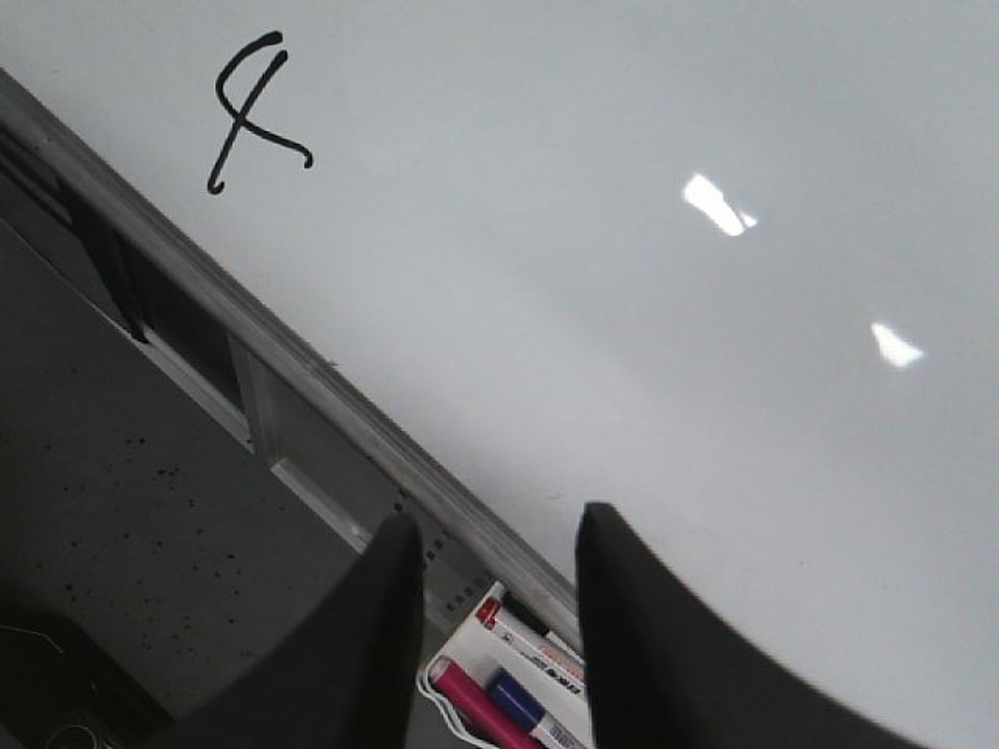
how far in front of the tool tip is the marker at (515, 701), along the approach Around 231 mm.
How far must the arm move sideways so the gripper is aligned with the marker at (515, 701)? Right by 8 mm.
For the hand to aim right at the marker at (515, 701), up or down according to its camera? Down.
